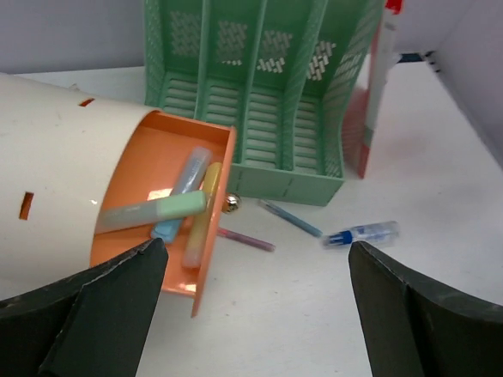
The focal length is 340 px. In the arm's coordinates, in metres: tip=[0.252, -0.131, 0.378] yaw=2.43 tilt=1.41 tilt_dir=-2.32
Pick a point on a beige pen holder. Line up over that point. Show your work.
Beige pen holder: pixel (69, 163)
Spot straight below the gripper: (205, 352)
Gap right in the image ≈ -0.136 m
Gap up in the image ≈ 0.106 m
Image right, in the arm's axes = (cos(yaw), sin(yaw)) = (cos(2.43), sin(2.43)) = (-0.757, 0.653)
Image up, in the arm's axes = (-sin(yaw), cos(yaw)) = (-0.653, -0.757)
Move = gap right × image right + gap up × image up = -0.136 × (-0.757, 0.653) + 0.106 × (-0.653, -0.757) = (0.034, -0.169) m
New position = tip + move = (0.252, -0.131) + (0.034, -0.169) = (0.286, -0.300) m
Distance to move = √(0.034² + (-0.169)²) = 0.172 m
Lined up to begin with (within 0.02 m)? 0.172 ≥ 0.02, so no
